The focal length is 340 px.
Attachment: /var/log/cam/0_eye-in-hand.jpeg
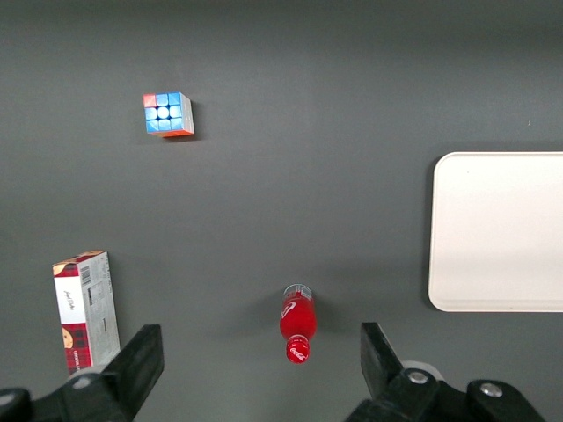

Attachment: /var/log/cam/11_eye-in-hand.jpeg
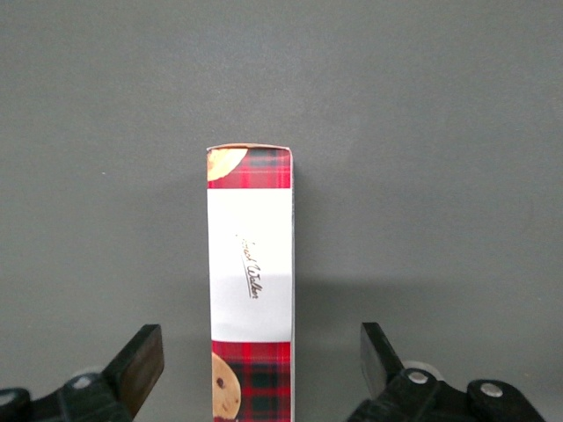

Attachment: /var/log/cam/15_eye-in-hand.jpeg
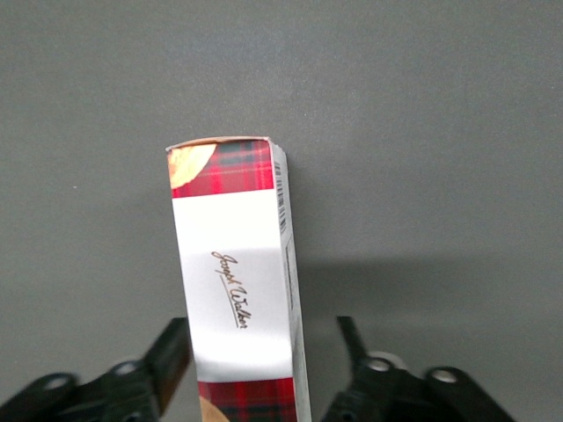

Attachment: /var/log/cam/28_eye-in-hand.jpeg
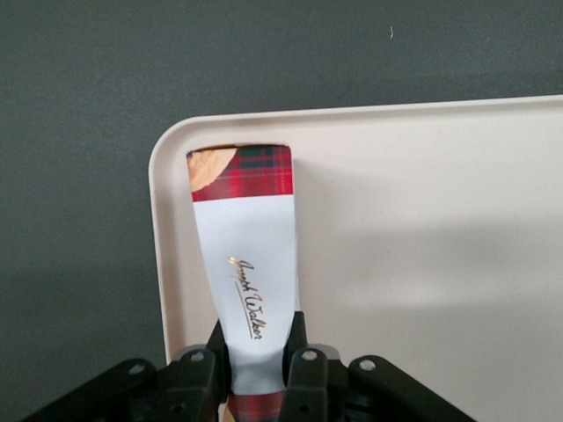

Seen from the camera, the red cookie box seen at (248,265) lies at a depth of 5.2 inches.
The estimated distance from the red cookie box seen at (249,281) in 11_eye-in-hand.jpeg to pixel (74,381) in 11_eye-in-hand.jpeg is 3.2 inches.
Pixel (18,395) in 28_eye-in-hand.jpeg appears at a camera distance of 9.5 inches.
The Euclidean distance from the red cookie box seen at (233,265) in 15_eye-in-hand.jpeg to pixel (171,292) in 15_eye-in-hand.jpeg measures 4.4 inches.
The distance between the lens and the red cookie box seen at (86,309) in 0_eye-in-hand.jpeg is 20.6 inches.
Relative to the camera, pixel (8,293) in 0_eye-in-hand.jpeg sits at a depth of 23.6 inches.
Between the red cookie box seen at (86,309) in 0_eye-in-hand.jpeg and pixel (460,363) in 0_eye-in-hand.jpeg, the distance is 24.7 inches.
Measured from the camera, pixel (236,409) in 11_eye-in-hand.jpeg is 6.9 inches away.
